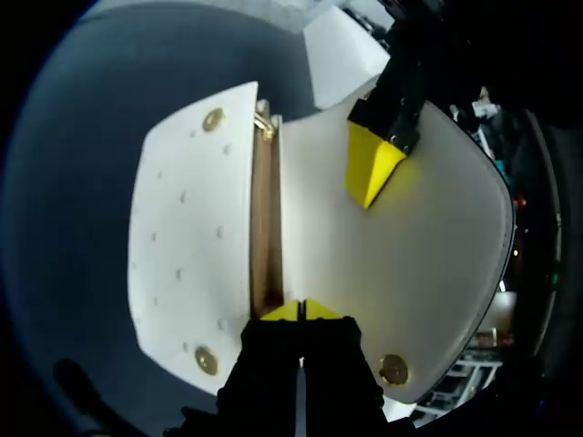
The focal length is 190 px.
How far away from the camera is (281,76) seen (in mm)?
291

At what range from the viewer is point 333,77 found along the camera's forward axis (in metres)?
0.302

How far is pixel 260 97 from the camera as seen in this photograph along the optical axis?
261mm

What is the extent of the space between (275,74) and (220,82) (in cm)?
12.3

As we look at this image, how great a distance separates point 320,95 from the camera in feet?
1.105

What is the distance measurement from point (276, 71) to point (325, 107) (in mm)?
130

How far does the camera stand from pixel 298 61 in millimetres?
328

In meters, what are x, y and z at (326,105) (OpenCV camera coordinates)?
(0.054, -0.252, 0.344)

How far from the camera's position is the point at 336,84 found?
11.93 inches

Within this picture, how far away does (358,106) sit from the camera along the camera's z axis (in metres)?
0.073

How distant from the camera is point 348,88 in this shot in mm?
293

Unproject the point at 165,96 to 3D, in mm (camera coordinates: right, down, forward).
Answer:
(-177, -169, 162)

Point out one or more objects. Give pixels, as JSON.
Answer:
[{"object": "brass snaps", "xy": [207, 360]}]
